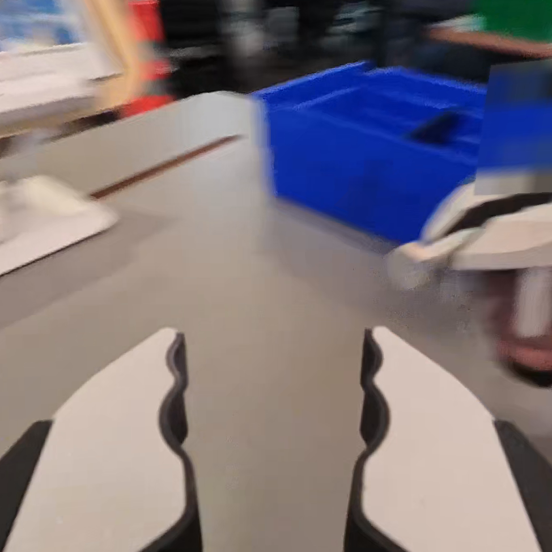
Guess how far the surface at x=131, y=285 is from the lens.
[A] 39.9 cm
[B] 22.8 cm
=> A
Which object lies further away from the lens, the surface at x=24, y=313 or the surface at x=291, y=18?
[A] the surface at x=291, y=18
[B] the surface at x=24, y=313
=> A
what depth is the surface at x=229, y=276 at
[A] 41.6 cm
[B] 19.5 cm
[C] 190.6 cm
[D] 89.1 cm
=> A
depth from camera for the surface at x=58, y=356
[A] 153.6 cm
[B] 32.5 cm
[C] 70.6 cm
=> B
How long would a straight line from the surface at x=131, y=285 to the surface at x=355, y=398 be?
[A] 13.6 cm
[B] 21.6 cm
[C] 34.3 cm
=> B
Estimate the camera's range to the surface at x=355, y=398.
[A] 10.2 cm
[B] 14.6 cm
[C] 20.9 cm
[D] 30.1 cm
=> D
